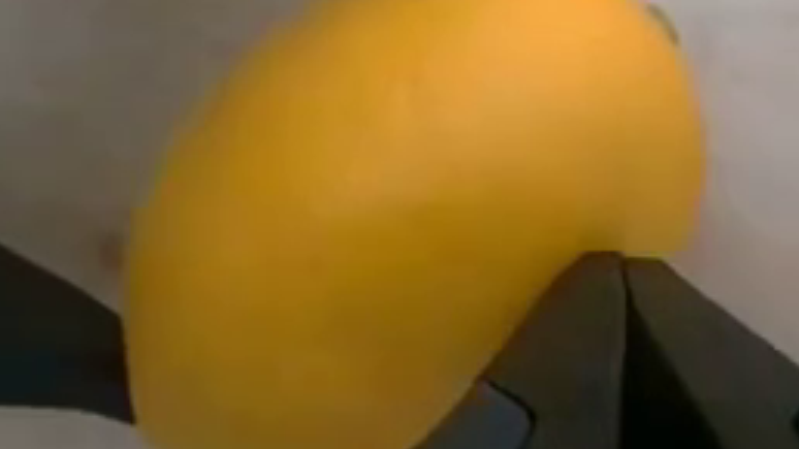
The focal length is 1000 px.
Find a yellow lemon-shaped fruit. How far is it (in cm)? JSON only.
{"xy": [447, 140], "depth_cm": 10.8}
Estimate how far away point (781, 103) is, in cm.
15.1
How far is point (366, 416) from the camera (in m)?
0.114
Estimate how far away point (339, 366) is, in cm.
11.1
